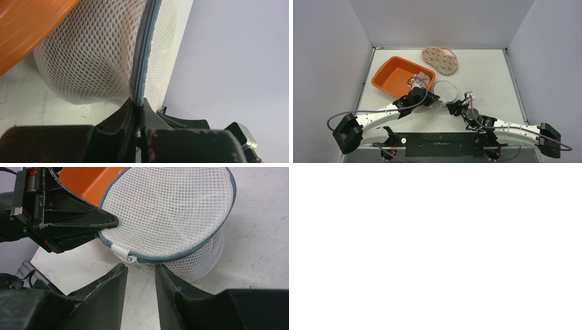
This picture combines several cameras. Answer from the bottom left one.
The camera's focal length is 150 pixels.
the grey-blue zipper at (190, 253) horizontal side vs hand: Right
